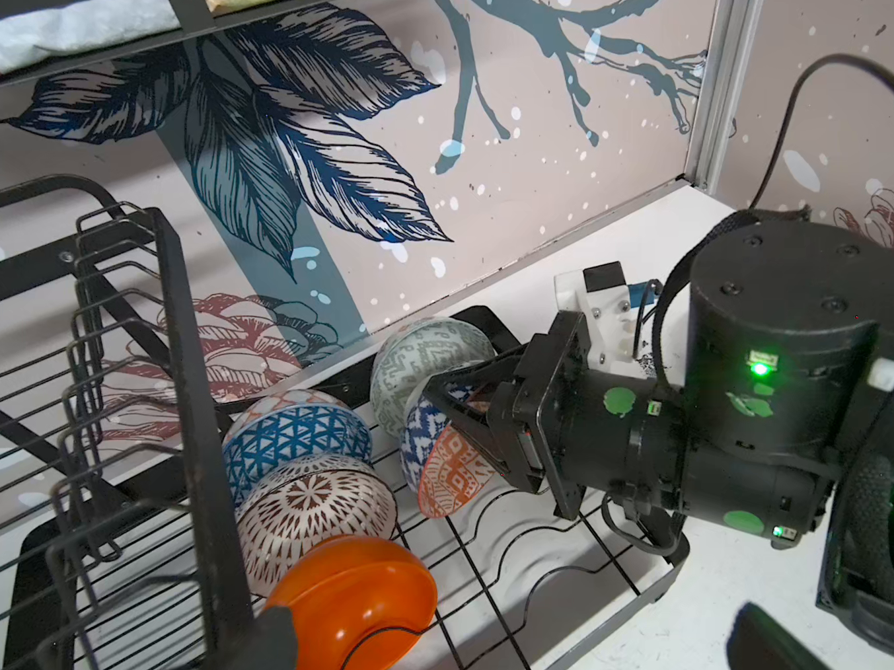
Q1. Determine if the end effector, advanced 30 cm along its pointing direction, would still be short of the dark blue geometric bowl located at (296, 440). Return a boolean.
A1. false

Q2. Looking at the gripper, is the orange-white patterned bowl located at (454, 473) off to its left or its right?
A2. left

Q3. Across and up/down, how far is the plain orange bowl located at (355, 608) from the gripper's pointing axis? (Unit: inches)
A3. left: 3.9 in; down: 7.0 in

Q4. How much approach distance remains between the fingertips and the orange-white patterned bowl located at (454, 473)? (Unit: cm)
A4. 19.1 cm

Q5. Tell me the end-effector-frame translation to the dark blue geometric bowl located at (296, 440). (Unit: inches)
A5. left: 6.0 in; down: 4.1 in; forward: 8.4 in

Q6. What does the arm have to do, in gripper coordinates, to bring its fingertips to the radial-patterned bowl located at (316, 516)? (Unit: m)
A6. left: 0.129 m; down: 0.134 m; forward: 0.172 m

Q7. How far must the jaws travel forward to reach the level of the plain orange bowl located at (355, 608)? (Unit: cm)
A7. 13.9 cm

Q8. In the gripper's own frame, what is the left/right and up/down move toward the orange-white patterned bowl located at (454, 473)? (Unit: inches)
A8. left: 1.3 in; down: 4.5 in

